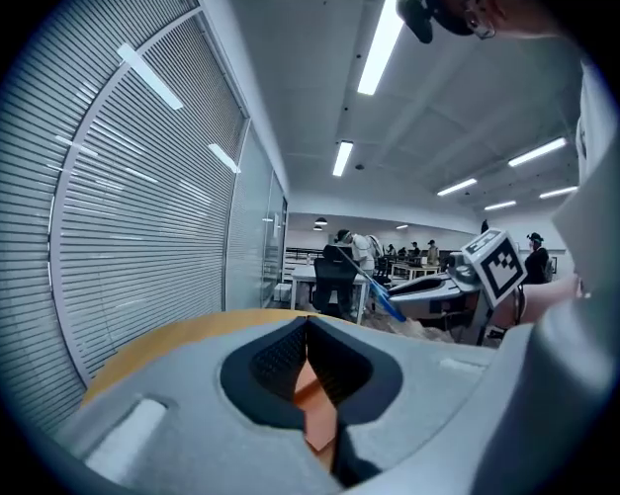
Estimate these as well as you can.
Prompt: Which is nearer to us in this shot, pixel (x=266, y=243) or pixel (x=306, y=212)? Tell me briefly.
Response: Pixel (x=266, y=243).

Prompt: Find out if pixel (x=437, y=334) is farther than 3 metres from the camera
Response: No

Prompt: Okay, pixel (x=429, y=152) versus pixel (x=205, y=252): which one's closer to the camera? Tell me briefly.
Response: Pixel (x=205, y=252), by the look of it.

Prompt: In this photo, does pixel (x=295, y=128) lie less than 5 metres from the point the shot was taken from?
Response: Yes

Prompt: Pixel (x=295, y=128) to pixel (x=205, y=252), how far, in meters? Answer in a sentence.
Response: That's roughly 3.14 metres.

